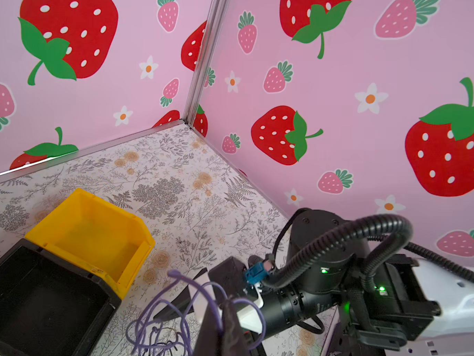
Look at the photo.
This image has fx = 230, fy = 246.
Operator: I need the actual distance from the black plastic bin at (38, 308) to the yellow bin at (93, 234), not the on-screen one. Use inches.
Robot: 5.6 inches
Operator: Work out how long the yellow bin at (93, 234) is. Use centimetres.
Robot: 18.3 centimetres
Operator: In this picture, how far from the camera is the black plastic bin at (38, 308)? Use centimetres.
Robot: 38.1 centimetres
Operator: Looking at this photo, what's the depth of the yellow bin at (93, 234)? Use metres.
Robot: 0.487 metres
